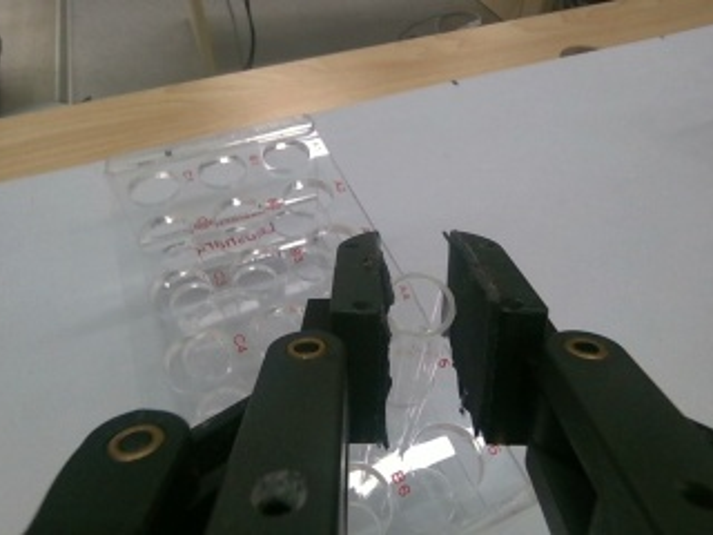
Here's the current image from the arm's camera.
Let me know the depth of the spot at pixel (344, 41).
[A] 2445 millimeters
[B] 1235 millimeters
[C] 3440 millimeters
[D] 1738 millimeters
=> [D] 1738 millimeters
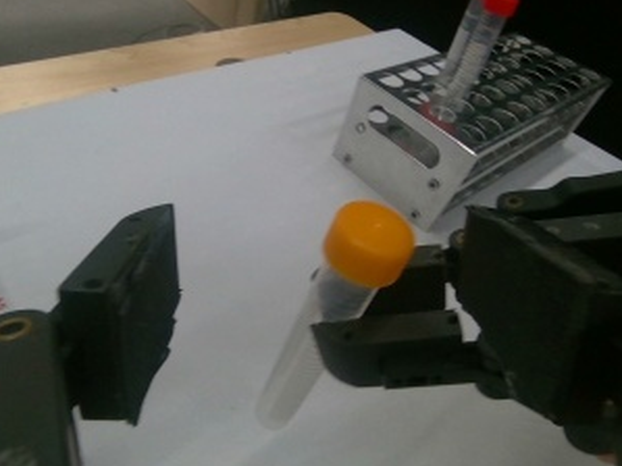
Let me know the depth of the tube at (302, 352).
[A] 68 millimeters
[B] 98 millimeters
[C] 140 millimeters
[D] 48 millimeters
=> [C] 140 millimeters
